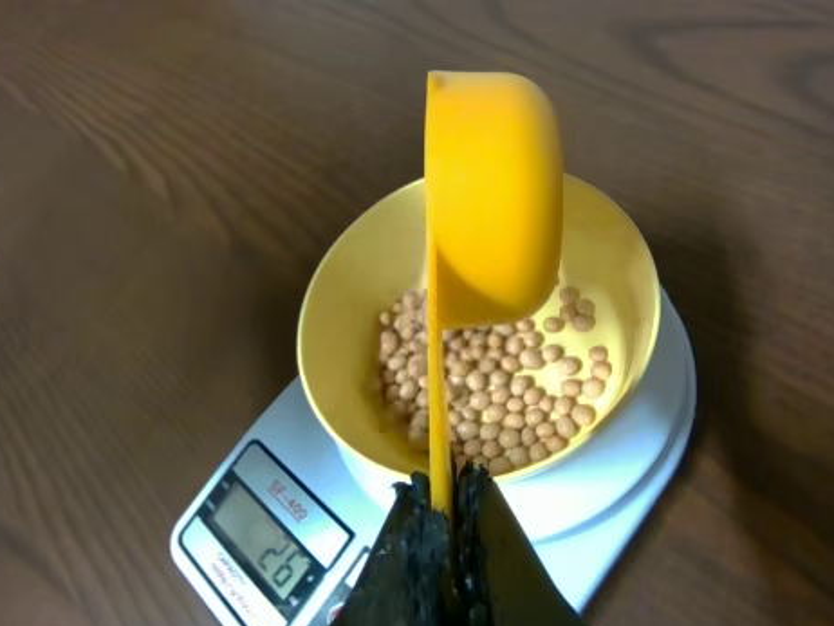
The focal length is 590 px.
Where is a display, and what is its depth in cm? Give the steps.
Location: (266, 547)
Edge pixels: (244, 555), (277, 525)
Apparent span = sqrt((277 - 244)^2 + (555 - 525)^2) = 45 px
True span ≈ 1.9 cm
Depth = focal length * true span / apparent span = 590 * 1.9 / 45 = 24.9 cm
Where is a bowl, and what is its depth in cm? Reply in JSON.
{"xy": [370, 269], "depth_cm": 23.1}
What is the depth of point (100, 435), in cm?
31.4
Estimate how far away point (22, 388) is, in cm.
34.6
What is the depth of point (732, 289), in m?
0.258
